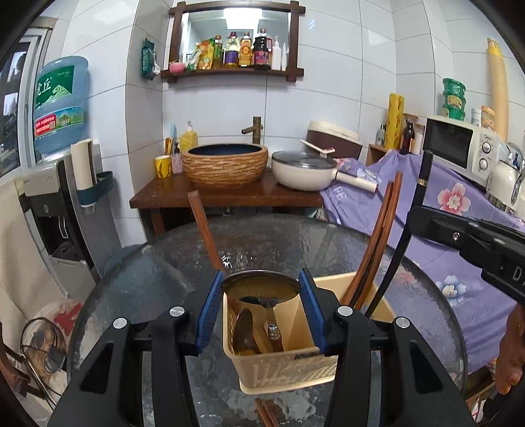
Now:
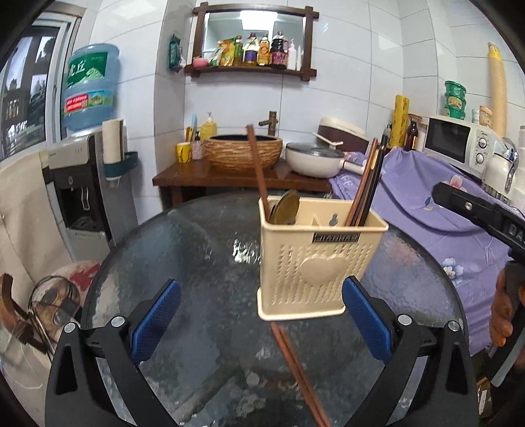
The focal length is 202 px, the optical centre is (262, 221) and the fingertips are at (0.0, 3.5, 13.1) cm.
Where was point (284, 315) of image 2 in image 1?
[269, 388]
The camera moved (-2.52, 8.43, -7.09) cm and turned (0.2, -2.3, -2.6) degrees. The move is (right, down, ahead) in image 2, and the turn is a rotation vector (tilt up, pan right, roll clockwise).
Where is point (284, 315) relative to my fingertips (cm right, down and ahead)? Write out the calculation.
In image 1: (269, 388)
Lens distortion: too large to triangulate
Depth by eye ~ 26.1 cm
Right of the camera ~ 3.2 cm
Down from the camera ~ 13.2 cm
From the fingertips = (right, down, depth) - fingertips = (3.2, 13.2, 26.1) - (0.0, 3.5, 13.1) = (3.2, 9.7, 13.0) cm
Between the fingers? no
